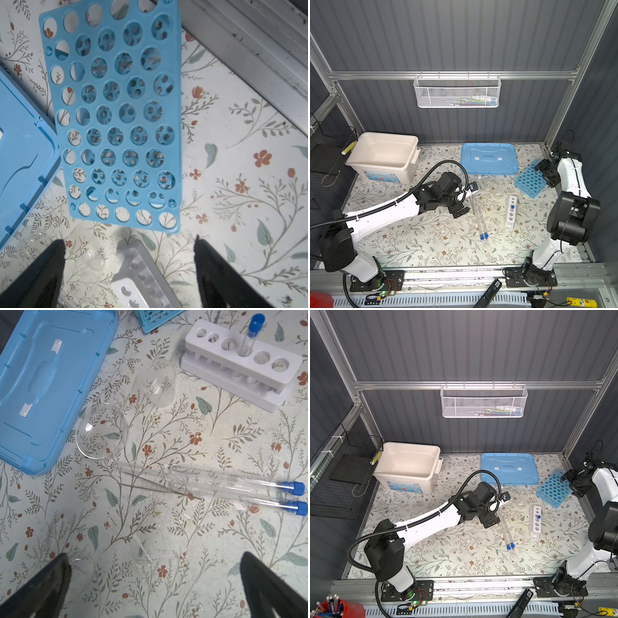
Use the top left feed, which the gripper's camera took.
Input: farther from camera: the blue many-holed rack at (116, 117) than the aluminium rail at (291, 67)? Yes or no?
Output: No
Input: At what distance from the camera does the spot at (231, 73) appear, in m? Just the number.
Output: 0.185
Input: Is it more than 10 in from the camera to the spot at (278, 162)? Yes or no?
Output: No
